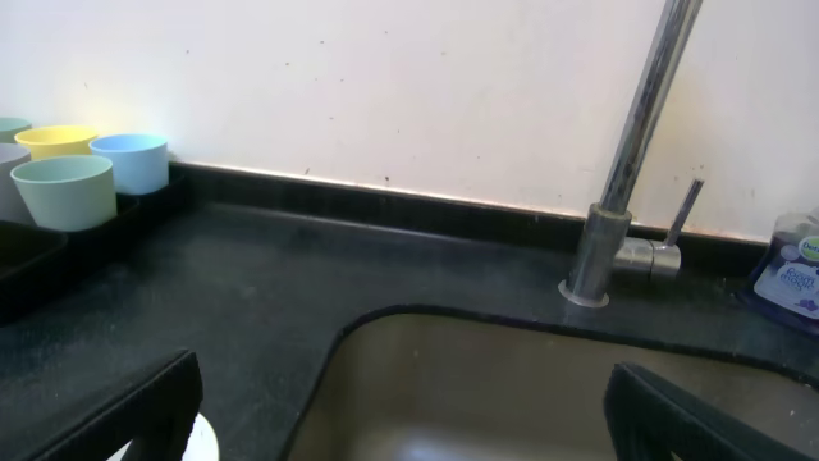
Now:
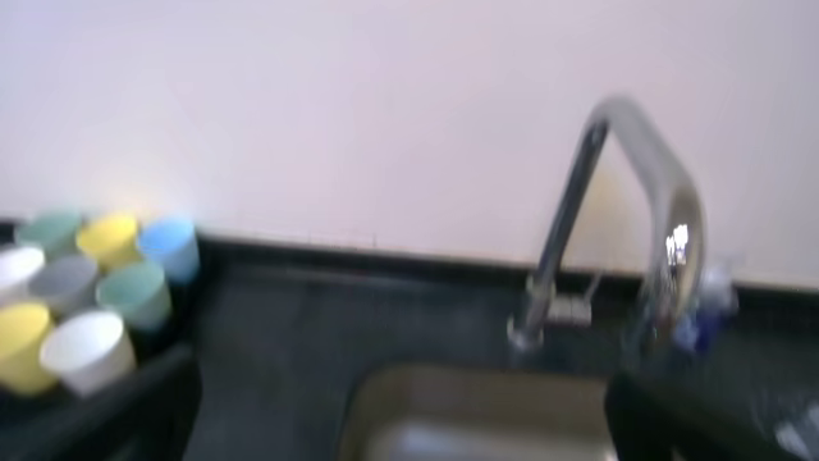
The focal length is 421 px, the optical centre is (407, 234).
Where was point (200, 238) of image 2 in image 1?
[173, 164]
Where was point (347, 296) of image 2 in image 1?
[346, 242]
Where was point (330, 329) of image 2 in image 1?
[320, 269]
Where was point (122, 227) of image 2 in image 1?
[78, 132]
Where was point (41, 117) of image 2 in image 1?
out of view
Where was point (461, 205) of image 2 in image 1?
[502, 124]
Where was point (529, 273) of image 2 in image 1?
[582, 229]
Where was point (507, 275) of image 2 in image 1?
[555, 235]
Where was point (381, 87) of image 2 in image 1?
out of view
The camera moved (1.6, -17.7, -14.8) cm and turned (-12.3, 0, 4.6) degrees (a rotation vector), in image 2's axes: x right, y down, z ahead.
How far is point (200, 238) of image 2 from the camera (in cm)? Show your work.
In image 1: (173, 164)
Lens distortion: small
Corrected for the turn = (173, 164) rotated by (12.3, 0, -4.6) degrees = (151, 87)
Parallax in y = 87 - 238 = -151 px
Pixels from centre = 87 - 234 = -147 px
Depth = (focal length · move down - pixels from centre · move ahead) / parallax = (421 · (-17.7) - (-147) · (-14.8)) / (-151) = (-7451.7 - 2175.6) / (-151) = -9627.3 / (-151) = 63.8 cm
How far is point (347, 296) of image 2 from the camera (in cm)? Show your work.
In image 1: (346, 242)
Lens distortion: small
Corrected for the turn = (346, 242) rotated by (12.3, 0, -4.6) degrees = (342, 156)
Parallax in y = 156 - 296 = -140 px
Pixels from centre = 156 - 234 = -78 px
Depth = (focal length · move down - pixels from centre · move ahead) / parallax = (421 · (-17.7) - (-78) · (-14.8)) / (-140) = (-7451.7 - 1154.4) / (-140) = -8606.1 / (-140) = 61.5 cm
